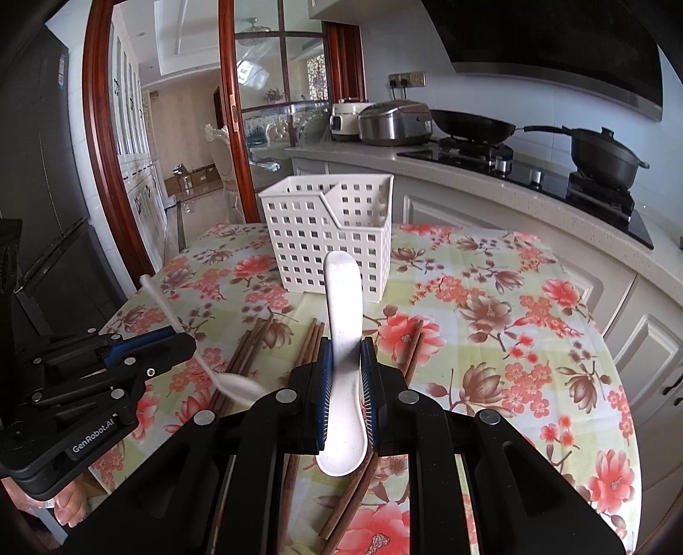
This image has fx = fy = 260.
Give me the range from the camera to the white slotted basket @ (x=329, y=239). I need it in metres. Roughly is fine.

0.30 metres

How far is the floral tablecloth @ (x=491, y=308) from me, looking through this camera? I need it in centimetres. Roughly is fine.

32 centimetres

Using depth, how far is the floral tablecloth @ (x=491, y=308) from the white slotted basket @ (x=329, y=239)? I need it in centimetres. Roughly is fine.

23 centimetres

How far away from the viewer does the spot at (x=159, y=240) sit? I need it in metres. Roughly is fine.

2.10 metres

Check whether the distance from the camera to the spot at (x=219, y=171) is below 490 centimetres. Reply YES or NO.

YES

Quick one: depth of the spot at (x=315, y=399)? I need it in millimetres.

78 millimetres

